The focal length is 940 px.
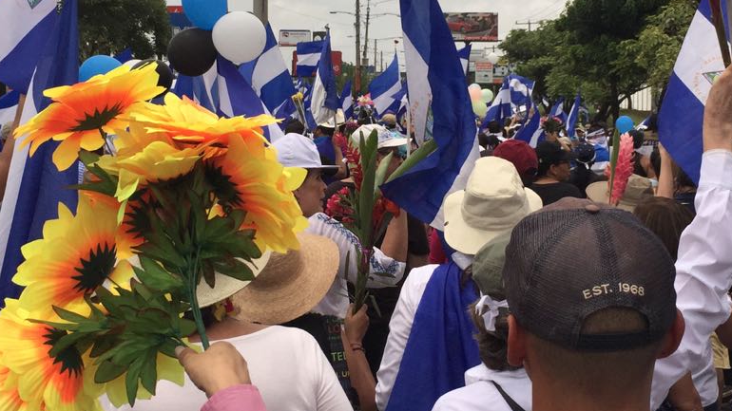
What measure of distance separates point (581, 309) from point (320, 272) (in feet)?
5.83

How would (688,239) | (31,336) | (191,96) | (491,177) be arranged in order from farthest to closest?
(191,96), (491,177), (688,239), (31,336)

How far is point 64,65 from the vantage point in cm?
325

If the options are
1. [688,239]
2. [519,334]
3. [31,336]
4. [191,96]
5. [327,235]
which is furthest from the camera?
[191,96]

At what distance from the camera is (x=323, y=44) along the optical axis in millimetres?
13675

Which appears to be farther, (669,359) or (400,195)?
(400,195)

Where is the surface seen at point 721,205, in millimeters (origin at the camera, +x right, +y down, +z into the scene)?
(744, 0, 1988)

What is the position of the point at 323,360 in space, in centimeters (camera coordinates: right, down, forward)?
(-10, 38, 231)

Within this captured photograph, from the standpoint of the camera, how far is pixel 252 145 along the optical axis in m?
1.68

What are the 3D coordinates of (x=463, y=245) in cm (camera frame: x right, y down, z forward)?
(30, 12, 297)

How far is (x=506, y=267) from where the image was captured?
1.44 metres

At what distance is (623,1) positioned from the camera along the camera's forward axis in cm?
3184

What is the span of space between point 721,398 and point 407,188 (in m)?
2.24

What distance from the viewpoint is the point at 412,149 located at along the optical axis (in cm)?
521

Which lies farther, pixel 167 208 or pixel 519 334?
pixel 167 208

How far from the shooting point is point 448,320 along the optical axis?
296 centimetres

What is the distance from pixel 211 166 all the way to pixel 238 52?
5.64 meters

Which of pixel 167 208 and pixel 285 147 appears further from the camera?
pixel 285 147

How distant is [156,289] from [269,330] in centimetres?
71

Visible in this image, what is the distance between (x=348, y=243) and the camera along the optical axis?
3837 mm

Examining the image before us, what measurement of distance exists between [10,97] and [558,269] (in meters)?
6.67

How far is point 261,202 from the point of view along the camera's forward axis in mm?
1708

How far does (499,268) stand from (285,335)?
0.55 m
